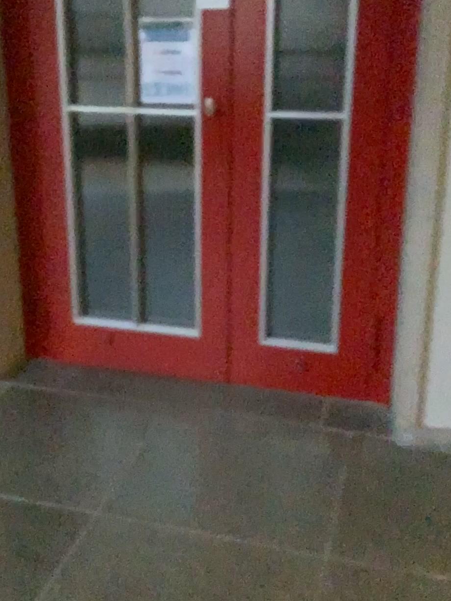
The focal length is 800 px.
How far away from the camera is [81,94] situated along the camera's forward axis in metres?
2.98

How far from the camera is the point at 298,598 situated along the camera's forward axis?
2.07m

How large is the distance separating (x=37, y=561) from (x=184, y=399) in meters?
1.03

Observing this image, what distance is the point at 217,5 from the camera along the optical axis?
2.70 meters

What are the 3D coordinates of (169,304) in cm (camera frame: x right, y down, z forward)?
(-24, 1, 341)

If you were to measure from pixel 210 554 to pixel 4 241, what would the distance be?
1535mm

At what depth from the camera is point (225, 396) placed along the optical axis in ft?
10.2

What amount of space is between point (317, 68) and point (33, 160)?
1159mm

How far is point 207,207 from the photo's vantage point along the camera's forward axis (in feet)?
9.65

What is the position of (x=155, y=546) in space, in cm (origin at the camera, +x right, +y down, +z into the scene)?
(-19, 68, 223)

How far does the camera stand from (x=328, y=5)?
2.62m

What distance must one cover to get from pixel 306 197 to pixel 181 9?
0.80m

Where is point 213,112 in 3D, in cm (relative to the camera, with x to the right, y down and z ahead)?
(-4, -68, 283)

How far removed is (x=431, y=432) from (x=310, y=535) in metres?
0.68

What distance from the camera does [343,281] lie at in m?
2.90

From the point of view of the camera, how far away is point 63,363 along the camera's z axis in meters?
3.30

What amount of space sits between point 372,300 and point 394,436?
483 mm

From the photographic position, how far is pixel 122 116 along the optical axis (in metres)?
2.94
